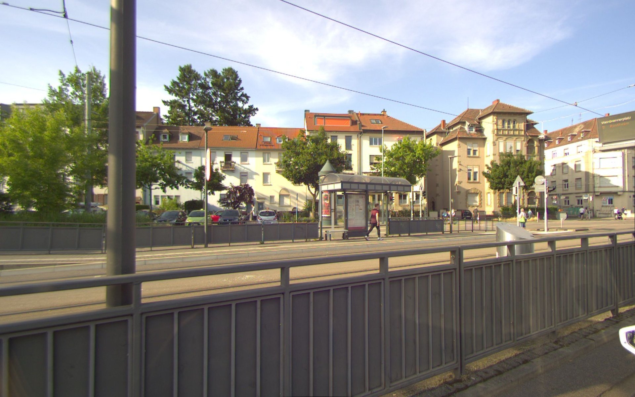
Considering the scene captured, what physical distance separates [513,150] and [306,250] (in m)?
50.1

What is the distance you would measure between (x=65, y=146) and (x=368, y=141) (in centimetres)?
3831

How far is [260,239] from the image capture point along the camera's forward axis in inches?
550

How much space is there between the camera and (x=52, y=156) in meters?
19.3

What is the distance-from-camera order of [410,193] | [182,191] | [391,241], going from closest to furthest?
[391,241], [410,193], [182,191]

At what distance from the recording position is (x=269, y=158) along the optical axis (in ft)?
158

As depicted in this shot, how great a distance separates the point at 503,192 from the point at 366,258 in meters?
48.6

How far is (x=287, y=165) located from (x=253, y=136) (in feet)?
41.4

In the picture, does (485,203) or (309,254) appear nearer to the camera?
(309,254)

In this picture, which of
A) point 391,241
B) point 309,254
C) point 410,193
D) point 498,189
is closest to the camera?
point 309,254

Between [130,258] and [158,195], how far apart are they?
4146cm

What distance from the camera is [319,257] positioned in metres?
10.1

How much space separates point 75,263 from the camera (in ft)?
27.6

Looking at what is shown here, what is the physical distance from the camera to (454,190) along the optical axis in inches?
2035

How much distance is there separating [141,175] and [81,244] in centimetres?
1301

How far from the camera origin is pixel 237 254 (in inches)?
415

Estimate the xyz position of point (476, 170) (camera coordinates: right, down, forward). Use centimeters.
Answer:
(2499, -459, 5184)

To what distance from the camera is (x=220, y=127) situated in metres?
51.1

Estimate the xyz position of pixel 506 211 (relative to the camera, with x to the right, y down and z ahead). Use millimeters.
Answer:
(26194, 1500, 45795)

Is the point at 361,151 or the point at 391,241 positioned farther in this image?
the point at 361,151

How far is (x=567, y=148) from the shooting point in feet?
219

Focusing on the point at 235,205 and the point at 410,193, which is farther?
the point at 235,205

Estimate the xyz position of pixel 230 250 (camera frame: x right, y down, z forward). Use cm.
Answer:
(-289, 153, 1054)
